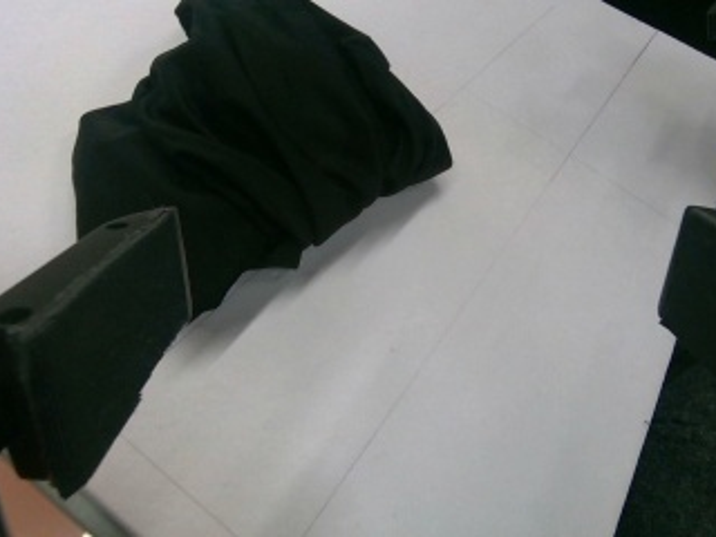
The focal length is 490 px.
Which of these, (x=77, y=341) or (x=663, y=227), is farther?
(x=663, y=227)

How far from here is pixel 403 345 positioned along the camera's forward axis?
0.23 meters

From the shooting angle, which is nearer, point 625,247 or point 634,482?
point 634,482

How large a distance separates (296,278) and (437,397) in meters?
0.09

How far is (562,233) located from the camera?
0.961 feet

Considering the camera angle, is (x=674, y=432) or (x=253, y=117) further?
(x=674, y=432)

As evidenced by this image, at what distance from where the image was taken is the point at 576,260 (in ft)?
0.93

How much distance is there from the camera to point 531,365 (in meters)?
0.24

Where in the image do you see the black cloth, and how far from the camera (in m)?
(256,135), 0.210 m

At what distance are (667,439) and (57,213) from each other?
324 mm

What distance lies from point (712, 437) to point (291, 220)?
23.3 cm

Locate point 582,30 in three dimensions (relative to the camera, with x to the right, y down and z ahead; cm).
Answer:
(20.9, -22.1, 43.4)

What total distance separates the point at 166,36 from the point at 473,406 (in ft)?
1.00

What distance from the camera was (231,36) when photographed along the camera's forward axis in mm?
222

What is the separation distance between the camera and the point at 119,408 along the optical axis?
2.86 inches

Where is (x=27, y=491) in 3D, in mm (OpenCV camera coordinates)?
(-115, 78, 178)

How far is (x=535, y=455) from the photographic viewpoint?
0.706 feet

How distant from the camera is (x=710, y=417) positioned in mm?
237
